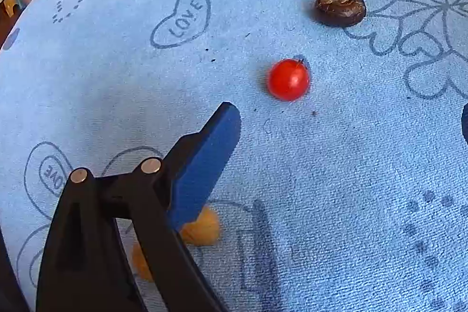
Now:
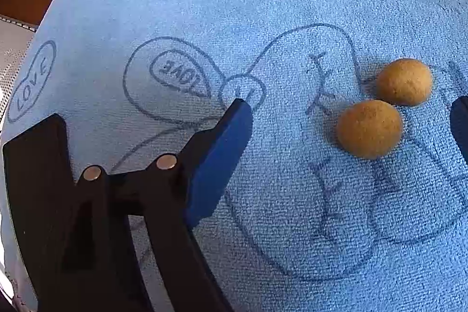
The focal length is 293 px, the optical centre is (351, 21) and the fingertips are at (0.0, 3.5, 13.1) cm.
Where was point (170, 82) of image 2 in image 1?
[49, 186]
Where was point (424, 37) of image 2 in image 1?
[235, 169]
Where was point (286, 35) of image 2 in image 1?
[121, 155]
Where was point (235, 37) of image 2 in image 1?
[88, 152]
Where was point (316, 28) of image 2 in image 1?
[142, 151]
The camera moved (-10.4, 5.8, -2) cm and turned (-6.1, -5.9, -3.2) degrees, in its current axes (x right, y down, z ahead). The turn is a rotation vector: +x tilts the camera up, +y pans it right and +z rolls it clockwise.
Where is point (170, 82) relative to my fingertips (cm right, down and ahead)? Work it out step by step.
Same point in image 1: (49, 186)
Lens distortion: too large to triangulate
Estimated depth ≈ 14.6 cm
Right of the camera ≈ -10.7 cm
Down from the camera ≈ 3.6 cm
Offset = (right, down, depth) − fingertips = (-10.7, 3.6, 14.6) − (0.0, 3.5, 13.1) = (-10.7, 0.1, 1.5) cm
Would closing now pinch that exact spot? no
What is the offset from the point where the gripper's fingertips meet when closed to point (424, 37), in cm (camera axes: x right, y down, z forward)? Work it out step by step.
Same point in image 1: (235, 169)
Lens distortion: too large to triangulate
Estimated depth ≈ 18.3 cm
Right of the camera = (x − centre x) × depth ÷ focal length = (424 − 351) × 18.3 ÷ 293 = 4.6 cm
Down from the camera = (y − centre y) × depth ÷ focal length = (37 − 21) × 18.3 ÷ 293 = 1.0 cm
Offset = (right, down, depth) − fingertips = (4.6, 1.0, 18.3) − (0.0, 3.5, 13.1) = (4.6, -2.5, 5.2) cm
Would closing now pinch that exact spot? no
